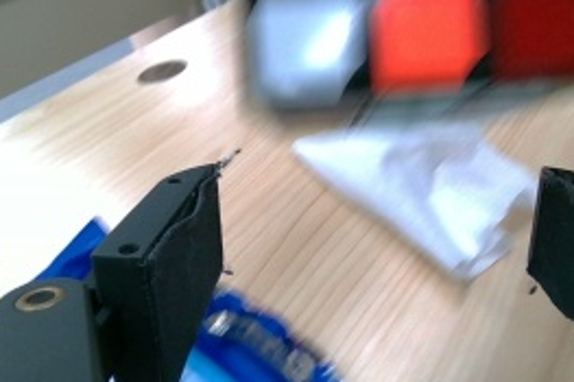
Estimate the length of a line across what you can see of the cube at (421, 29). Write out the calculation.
Real size: about 2.5 cm
Opposite edges: (372, 33), (488, 25)
Size in the image = sqrt((488 - 372)^2 + (33 - 25)^2) = 116 px
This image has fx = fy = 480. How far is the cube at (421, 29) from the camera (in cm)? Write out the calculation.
Distance from the camera = focal length * real size / size in the image = 480 * 2.5 / 116 = 10.3 cm
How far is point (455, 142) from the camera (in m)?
0.284
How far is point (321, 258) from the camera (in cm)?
23.2
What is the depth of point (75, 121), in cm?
40.5
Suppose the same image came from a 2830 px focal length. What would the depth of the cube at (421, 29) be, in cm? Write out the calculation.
Distance from the camera = focal length * real size / size in the image = 2830 * 2.5 / 116 = 61.0 cm
